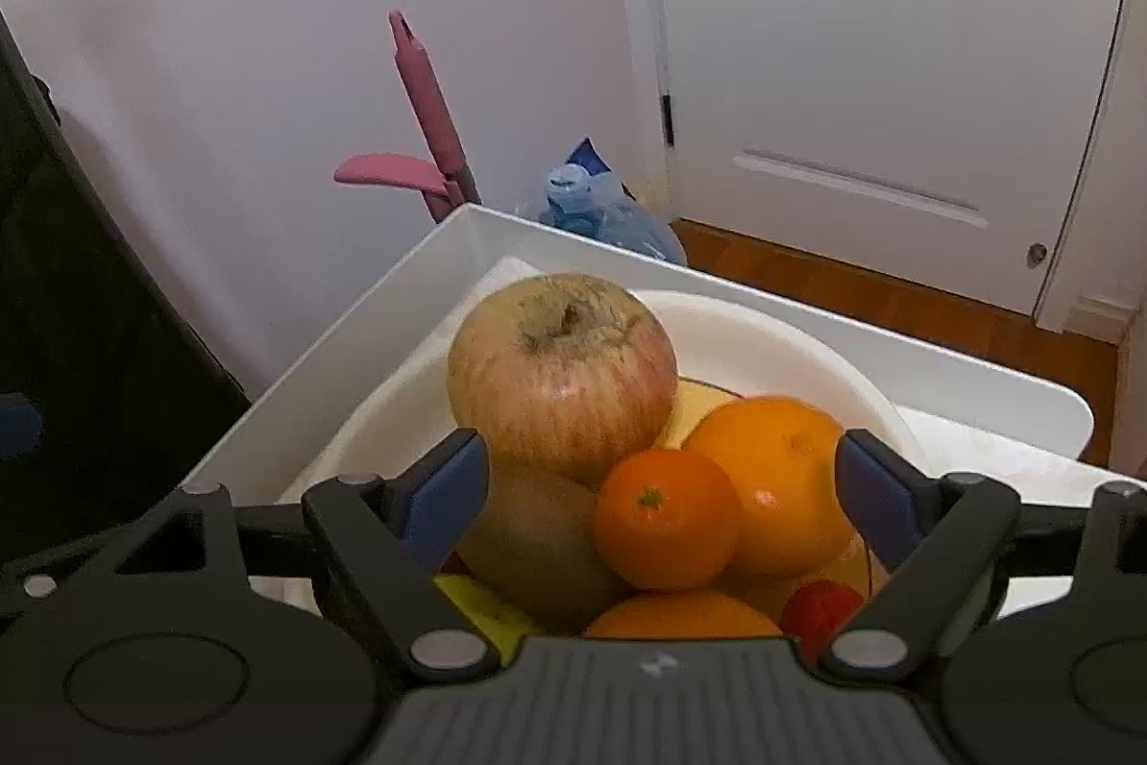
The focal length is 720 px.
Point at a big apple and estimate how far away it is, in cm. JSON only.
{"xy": [563, 388], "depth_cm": 19.7}
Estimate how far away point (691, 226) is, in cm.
152.6
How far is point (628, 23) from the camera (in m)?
1.247
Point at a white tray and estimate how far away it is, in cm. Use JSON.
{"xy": [551, 249], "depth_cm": 29.9}
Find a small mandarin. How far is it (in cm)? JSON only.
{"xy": [667, 518], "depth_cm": 15.8}
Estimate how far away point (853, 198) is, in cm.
127.6
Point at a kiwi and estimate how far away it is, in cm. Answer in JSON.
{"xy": [542, 547], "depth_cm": 17.3}
